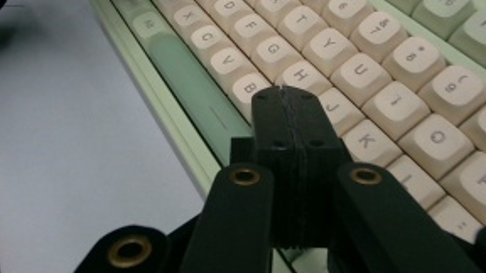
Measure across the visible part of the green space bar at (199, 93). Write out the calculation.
True size ~ 1.7 cm
Edge pixels: (182, 106), (214, 83)
Size in pixels = sqrt((214 - 182)**2 + (106 - 83)**2) = 39 px
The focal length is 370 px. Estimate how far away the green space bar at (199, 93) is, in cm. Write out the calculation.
Depth = focal length * true size / size in pixels = 370 * 1.7 / 39 = 16.1 cm
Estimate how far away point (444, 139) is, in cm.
12.5
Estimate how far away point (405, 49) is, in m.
0.14
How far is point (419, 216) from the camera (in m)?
0.06
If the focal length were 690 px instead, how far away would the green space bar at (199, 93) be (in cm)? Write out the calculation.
Depth = focal length * true size / size in pixels = 690 * 1.7 / 39 = 30.1 cm
